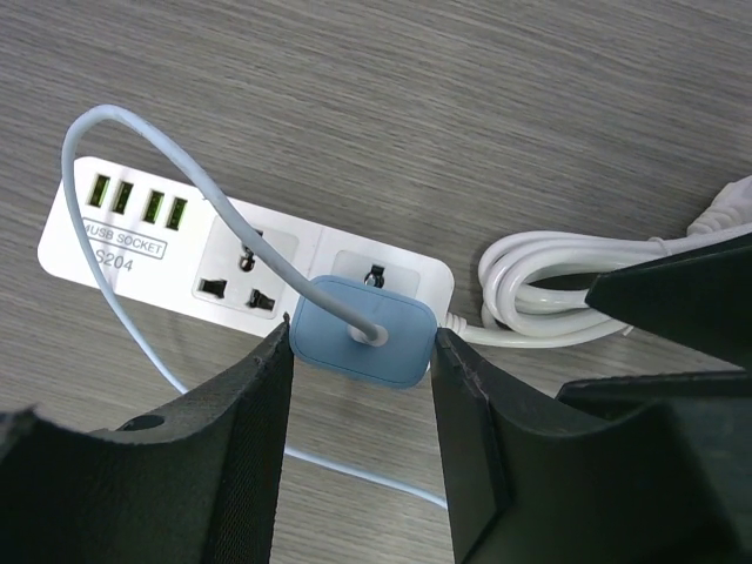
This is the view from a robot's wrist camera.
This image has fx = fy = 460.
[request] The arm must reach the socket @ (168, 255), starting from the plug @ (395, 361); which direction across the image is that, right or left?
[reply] left
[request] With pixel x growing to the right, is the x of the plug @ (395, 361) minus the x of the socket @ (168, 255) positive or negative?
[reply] positive
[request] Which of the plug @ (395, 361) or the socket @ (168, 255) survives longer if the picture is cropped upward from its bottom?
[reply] the socket
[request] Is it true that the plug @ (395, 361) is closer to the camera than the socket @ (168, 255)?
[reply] yes
